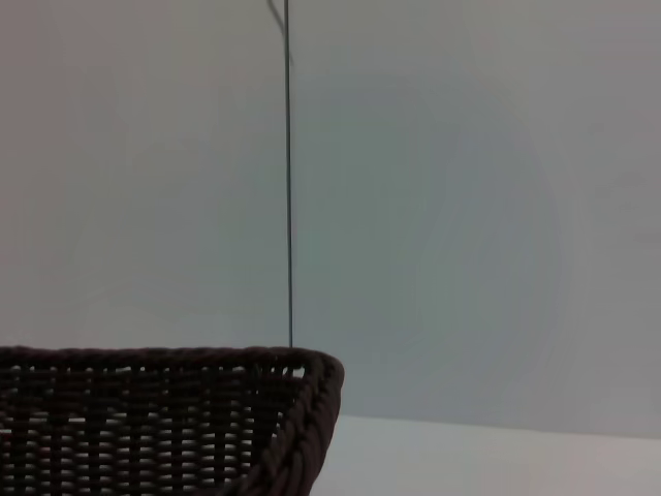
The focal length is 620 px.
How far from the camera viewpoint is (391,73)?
1.843 ft

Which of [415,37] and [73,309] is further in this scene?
[73,309]

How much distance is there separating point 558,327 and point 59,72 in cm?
54.4

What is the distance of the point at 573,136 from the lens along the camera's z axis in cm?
54.2

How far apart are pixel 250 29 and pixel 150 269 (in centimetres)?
26.4

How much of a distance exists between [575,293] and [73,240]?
20.07 inches

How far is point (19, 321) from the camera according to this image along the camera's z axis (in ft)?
2.310

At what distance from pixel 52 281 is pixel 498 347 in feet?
1.560

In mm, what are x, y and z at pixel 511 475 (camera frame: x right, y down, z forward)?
(146, 189, 528)

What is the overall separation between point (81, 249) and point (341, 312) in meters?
0.289

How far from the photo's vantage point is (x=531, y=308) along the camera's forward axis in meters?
0.584

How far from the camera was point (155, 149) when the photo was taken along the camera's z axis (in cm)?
62.8

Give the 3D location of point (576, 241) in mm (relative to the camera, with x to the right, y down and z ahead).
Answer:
(214, -7, 562)

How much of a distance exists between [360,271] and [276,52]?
0.221 m

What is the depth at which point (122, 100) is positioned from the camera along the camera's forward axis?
0.625 metres

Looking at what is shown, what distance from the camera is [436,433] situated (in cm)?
61.0

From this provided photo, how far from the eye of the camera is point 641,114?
0.526m

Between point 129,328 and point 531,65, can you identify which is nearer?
point 531,65

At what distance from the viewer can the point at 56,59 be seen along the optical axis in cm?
62.8

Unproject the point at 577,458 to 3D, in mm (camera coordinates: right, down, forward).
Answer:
(213, 185, 560)
